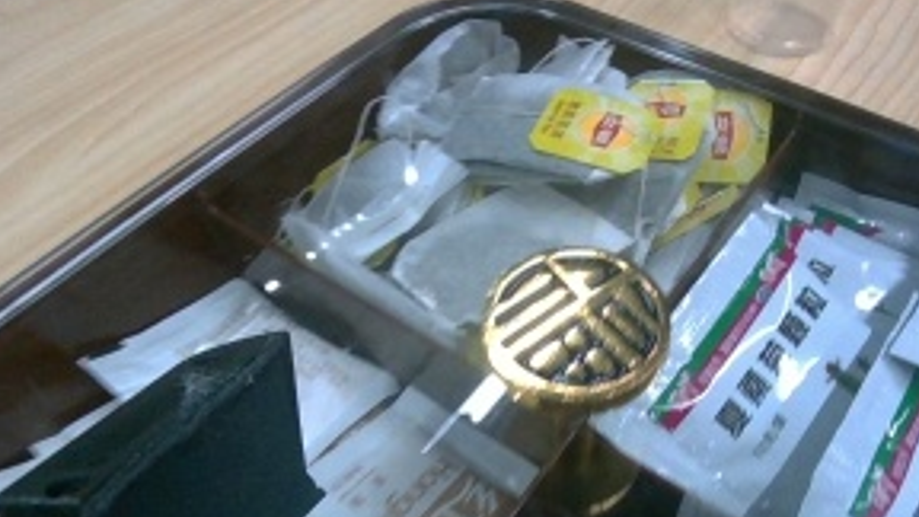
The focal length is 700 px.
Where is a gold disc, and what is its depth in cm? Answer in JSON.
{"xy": [579, 314], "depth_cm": 11.9}
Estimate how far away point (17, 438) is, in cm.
17.4
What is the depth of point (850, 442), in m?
0.14
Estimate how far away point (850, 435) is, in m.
0.14
